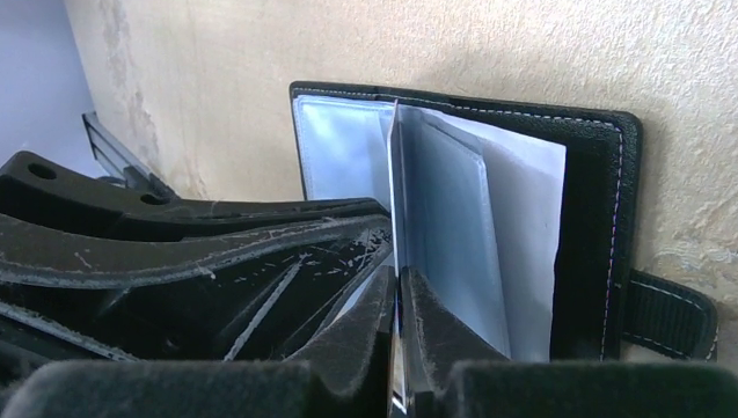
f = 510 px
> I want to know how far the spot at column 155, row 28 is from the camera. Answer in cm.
Estimated at 36.9 centimetres.
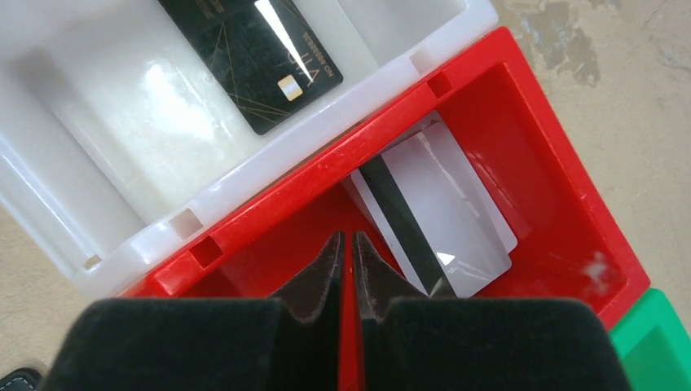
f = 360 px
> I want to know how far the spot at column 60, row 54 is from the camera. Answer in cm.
Estimated at 15.8 centimetres.
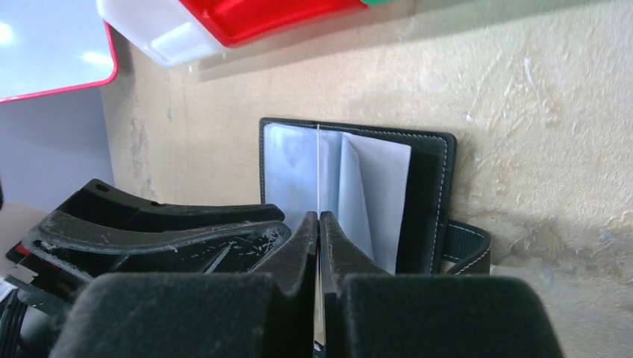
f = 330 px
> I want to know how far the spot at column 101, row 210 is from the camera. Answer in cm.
Estimated at 18.8 centimetres.
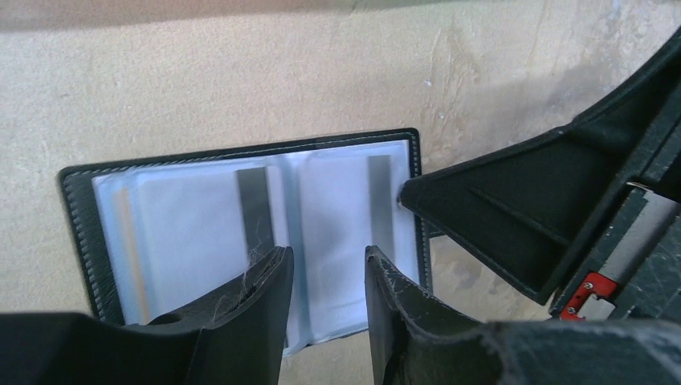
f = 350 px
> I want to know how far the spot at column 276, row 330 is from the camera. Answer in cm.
Estimated at 11.0 centimetres.
